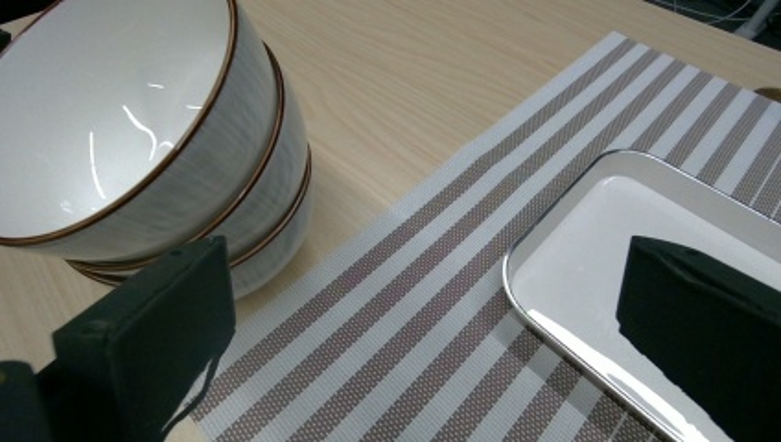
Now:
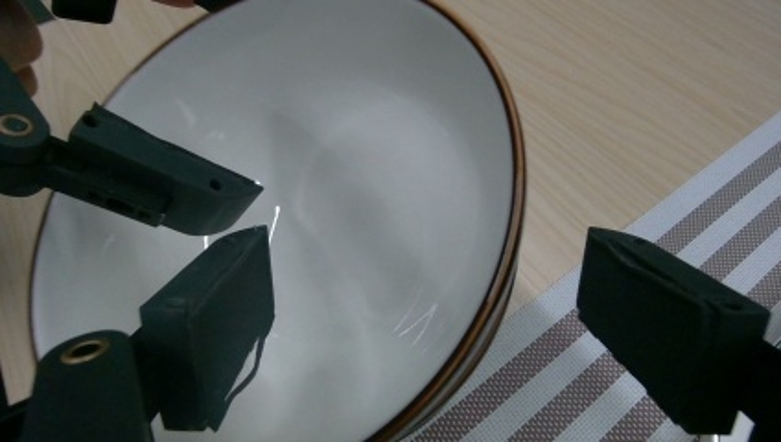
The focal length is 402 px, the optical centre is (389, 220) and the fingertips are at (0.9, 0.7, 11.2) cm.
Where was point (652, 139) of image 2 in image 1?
[482, 88]
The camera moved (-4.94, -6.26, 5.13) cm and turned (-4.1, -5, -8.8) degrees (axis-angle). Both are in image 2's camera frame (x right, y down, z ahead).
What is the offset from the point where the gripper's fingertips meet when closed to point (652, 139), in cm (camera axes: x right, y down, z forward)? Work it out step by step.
Match in image 1: (482, 88)
Lens distortion: small
Corrected for the turn = (482, 88) rotated by (4.1, 5, 8.8) degrees = (545, 71)
Parallax in x = 545 - 652 = -107 px
Pixels from centre = 545 - 389 = 156 px
Depth = (focal length × move right - pixels from centre × move ahead) / parallax = (402 × (-4.94) - 156 × 5.13) / (-107) = (-1985.88 - 800.28) / (-107) = -2786.16 / (-107) = 26.0 cm
Right of the camera ≈ 17.2 cm
Down from the camera ≈ -5.4 cm
From the fingertips = (right, down, depth) - fingertips = (17.2, -5.4, 26.0) - (0.9, 0.7, 11.2) = (16.3, -6.1, 14.8) cm
If I closed now, would that point be between the fingertips? no
